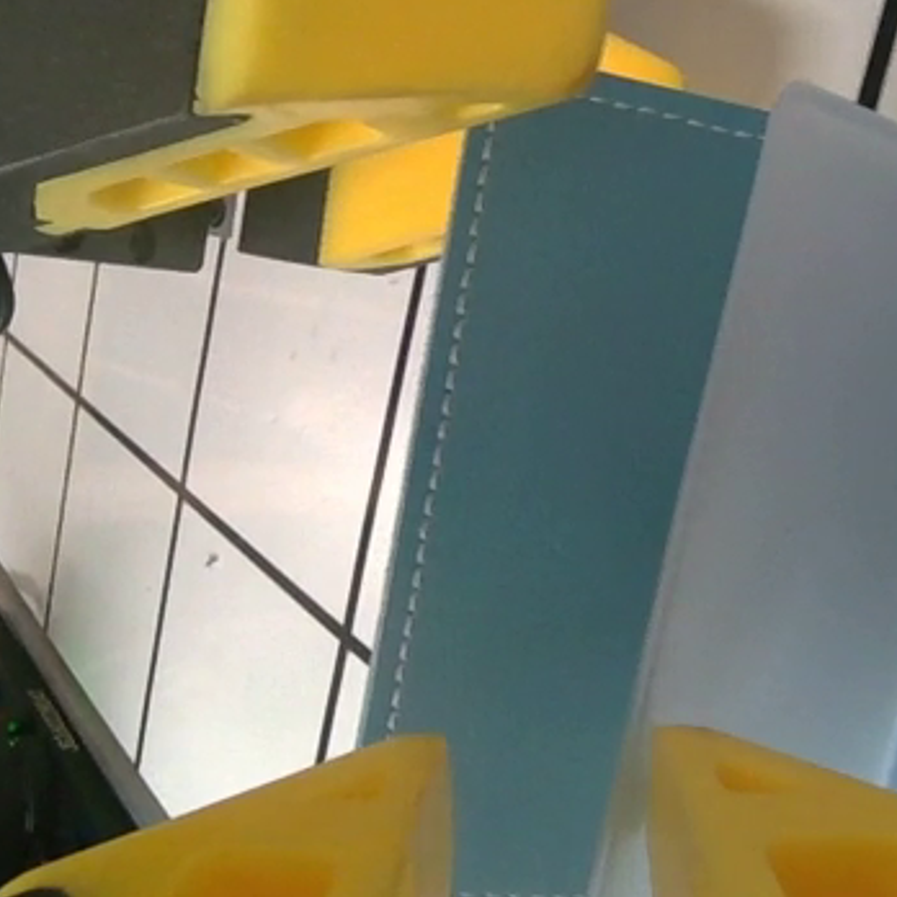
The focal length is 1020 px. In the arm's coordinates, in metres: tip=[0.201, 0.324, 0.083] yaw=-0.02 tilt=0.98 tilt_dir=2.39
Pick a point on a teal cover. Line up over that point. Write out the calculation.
Teal cover: pixel (529, 501)
Where the gripper would land: (838, 715)
Offset right in the picture ≈ -0.015 m
Offset up in the picture ≈ 0.026 m
Picture right, in the arm's axes = (cos(yaw), sin(yaw)) = (cos(-0.02), sin(-0.02)) = (1.000, -0.020)
Picture up, in the arm's axes = (-sin(yaw), cos(yaw)) = (0.020, 1.000)
Move = offset right · picture right + offset up · picture up = -0.015 · (1.000, -0.020) + 0.026 · (0.020, 1.000) = (-0.014, 0.026) m
Target = tip + move = (0.201, 0.324) + (-0.014, 0.026) = (0.187, 0.350) m
Distance to move = √((-0.014)² + 0.026²) = 0.030 m
Lined up already (within 0.02 m)? 0.030 ≥ 0.02, so no
